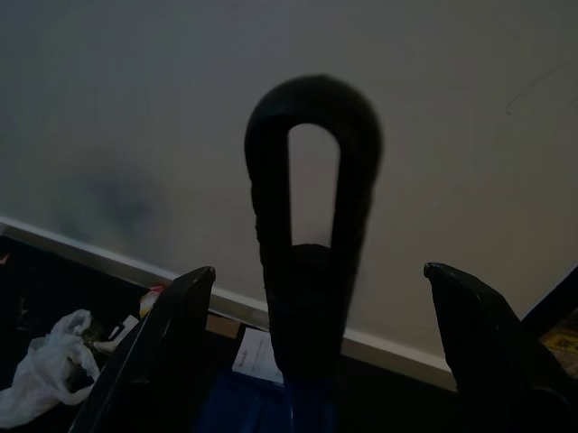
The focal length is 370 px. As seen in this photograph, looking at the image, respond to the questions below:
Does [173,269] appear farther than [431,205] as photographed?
Yes

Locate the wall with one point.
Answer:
[135, 108]

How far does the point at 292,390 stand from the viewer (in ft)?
0.347

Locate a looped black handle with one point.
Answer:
[312,225]

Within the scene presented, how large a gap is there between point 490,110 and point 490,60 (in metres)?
0.047

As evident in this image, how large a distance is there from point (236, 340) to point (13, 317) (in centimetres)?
50.2

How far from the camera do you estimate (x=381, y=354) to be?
2.261 ft

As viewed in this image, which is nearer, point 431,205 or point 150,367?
point 150,367

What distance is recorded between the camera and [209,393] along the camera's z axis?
2.289 feet

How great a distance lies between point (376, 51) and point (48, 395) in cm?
76.4

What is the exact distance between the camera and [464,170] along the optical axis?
0.384 m

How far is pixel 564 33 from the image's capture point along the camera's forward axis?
0.902ft

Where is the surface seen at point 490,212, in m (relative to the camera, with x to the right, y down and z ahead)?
(0.227, 0.001, 0.408)

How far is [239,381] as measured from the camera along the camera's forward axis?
27.89 inches

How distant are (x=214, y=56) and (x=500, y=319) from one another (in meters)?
0.389

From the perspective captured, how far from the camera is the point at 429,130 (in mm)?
366

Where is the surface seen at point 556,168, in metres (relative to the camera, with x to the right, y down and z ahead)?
(0.257, -0.042, 0.348)

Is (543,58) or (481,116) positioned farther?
(481,116)

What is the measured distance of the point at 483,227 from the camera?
426mm
